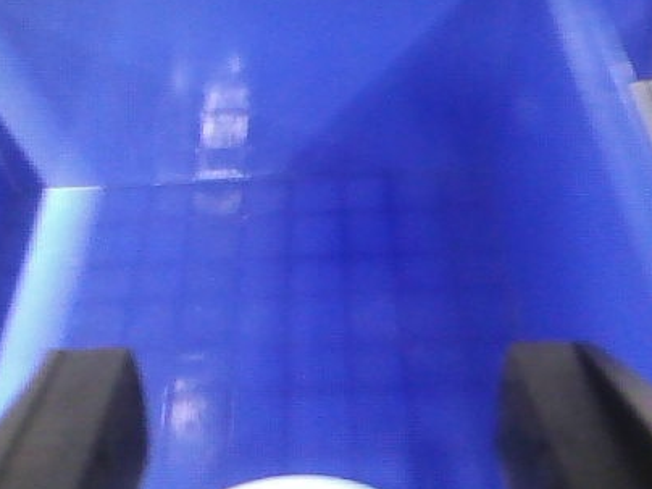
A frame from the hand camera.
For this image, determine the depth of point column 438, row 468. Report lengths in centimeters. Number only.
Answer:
38.4
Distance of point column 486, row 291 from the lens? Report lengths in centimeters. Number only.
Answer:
45.2
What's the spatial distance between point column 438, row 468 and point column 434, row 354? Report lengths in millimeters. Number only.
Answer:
63
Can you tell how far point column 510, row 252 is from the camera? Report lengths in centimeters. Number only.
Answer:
44.7
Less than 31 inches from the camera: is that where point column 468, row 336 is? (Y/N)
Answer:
Y
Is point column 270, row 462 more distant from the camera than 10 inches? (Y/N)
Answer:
Y
